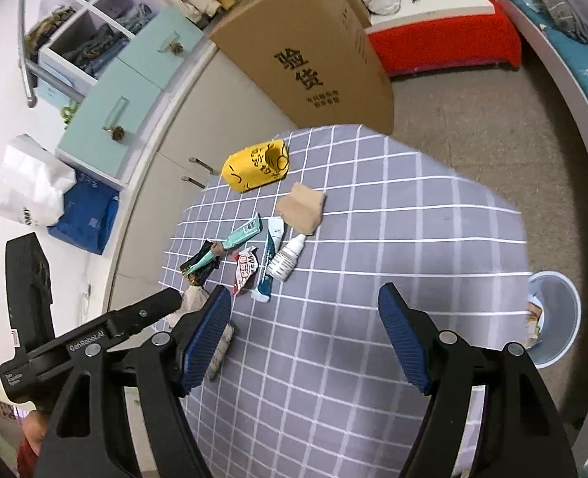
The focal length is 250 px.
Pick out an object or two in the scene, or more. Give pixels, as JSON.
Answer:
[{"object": "pale blue bin", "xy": [555, 322]}]

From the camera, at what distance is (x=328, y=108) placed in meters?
1.016

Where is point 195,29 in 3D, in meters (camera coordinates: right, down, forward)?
(-0.434, -0.869, 0.740)

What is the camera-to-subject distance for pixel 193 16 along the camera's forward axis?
693mm

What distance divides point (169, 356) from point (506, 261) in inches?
9.51

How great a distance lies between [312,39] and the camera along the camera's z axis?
2.216 ft

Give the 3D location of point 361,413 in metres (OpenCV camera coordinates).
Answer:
(0.062, 0.169, 0.197)

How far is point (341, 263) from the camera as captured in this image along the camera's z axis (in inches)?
10.34

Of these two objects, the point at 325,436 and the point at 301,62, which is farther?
the point at 301,62

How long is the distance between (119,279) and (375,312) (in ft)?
2.210

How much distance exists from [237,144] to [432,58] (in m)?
1.025

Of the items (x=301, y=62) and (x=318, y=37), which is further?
(x=301, y=62)

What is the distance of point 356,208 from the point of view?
271mm

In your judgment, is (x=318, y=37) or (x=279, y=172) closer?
(x=279, y=172)

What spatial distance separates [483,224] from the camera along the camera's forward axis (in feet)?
0.604

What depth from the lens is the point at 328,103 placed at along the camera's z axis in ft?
3.216

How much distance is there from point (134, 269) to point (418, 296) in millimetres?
710

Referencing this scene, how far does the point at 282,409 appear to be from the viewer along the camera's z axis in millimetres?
244
